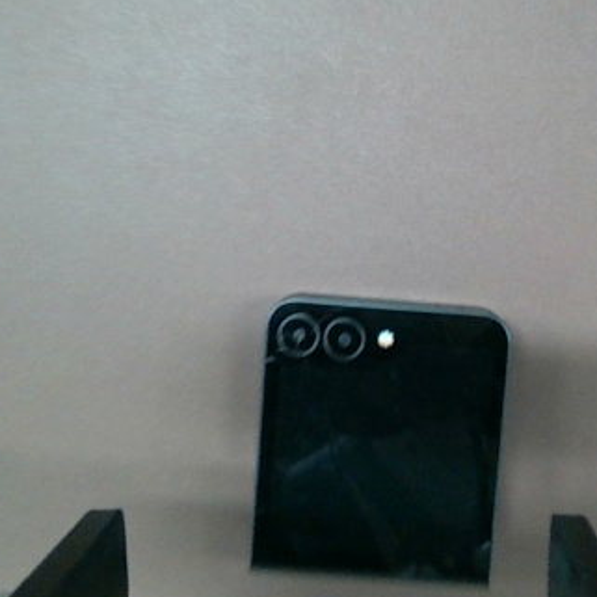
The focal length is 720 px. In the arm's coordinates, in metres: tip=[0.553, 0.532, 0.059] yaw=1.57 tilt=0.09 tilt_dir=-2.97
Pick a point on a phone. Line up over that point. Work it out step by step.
Phone: pixel (380, 434)
Spot straight below the gripper: (357, 462)
Error right in the picture: about 0.007 m
Error up in the picture: about 0.009 m
Picture right, in the arm's axes = (cos(yaw), sin(yaw)) = (cos(1.57), sin(1.57)) = (0.001, 1.000)
Picture up, in the arm's axes = (-sin(yaw), cos(yaw)) = (-1.000, 0.001)
Move = error right * picture right + error up * picture up = 0.007 * (0.001, 1.000) + 0.009 * (-1.000, 0.001) = (-0.009, 0.007) m
Goal = tip + move = (0.553, 0.532) + (-0.009, 0.007) = (0.544, 0.539) m
Distance to move = sqrt((-0.009)^2 + 0.007^2) = 0.011 m
Already lined up (within 0.02 m)? 0.011 < 0.02, so yes
